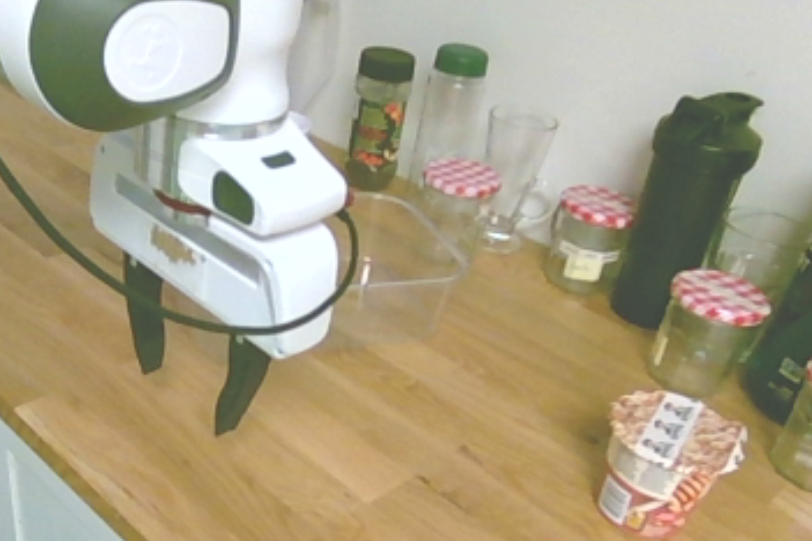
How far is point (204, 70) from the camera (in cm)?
42.6
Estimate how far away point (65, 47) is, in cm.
38.5
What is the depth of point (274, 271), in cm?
49.7
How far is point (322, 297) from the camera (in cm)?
52.3
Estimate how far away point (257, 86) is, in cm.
48.2
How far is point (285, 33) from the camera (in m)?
0.472
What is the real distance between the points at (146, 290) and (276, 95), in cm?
17.8
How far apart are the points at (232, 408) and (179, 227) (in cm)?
12.3
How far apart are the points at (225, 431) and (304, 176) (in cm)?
19.3
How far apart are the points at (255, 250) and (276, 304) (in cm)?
3.2
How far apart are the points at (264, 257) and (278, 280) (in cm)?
1.5
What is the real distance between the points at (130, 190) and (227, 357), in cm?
12.5
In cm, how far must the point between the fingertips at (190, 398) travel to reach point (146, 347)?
4.8
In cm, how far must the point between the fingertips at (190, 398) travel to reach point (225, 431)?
4.9
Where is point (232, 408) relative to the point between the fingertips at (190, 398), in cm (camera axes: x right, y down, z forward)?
3.2, 0.7, -5.0
